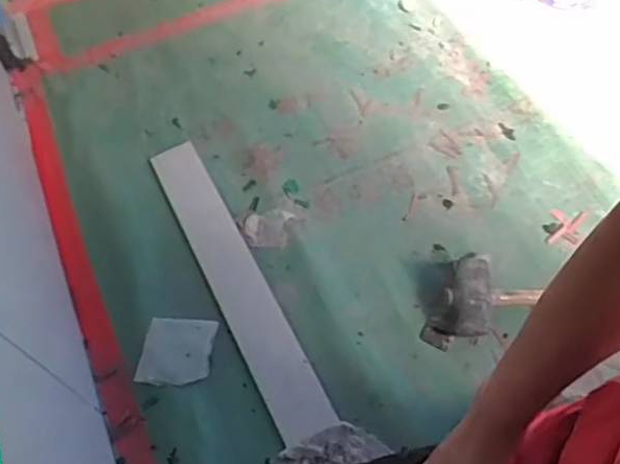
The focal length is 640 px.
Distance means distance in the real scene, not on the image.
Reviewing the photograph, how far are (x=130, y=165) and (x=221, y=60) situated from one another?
0.28 meters

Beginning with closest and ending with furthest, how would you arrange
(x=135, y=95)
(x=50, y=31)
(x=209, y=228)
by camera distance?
1. (x=209, y=228)
2. (x=135, y=95)
3. (x=50, y=31)

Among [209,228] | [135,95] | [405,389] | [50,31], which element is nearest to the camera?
[405,389]

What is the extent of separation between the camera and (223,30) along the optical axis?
1.26 metres

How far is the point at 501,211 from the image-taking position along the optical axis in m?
1.07

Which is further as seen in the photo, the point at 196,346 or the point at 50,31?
the point at 50,31

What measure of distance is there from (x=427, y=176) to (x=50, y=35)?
0.84m

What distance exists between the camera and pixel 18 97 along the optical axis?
4.252 feet

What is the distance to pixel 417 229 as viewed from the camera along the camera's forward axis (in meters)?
1.05

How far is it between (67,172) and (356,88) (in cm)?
54.6

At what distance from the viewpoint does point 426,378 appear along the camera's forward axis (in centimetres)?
92.7

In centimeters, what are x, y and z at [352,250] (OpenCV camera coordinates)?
(7.0, 3.0, 104.6)

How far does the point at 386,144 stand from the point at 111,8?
681 mm

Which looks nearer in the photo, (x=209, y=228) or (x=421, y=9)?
(x=209, y=228)

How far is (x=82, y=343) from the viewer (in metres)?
0.98

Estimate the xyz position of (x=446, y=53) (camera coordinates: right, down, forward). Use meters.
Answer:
(0.266, -0.345, 1.251)

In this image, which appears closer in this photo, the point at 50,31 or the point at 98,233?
the point at 98,233

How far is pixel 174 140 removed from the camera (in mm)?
1185

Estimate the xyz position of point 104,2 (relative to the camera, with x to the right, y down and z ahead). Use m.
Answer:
(-0.433, -0.482, 1.377)

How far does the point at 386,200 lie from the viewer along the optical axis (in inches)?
43.00

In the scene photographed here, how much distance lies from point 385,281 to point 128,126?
56.4cm

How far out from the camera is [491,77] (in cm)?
120.7

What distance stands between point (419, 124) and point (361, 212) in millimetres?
212
